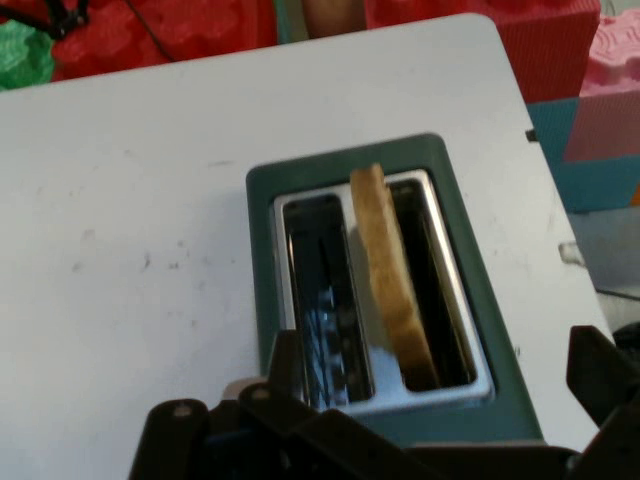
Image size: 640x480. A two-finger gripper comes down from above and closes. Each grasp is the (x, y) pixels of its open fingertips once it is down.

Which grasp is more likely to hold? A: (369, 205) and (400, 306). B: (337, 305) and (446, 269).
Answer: B

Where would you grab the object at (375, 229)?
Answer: [[342, 264], [425, 245]]

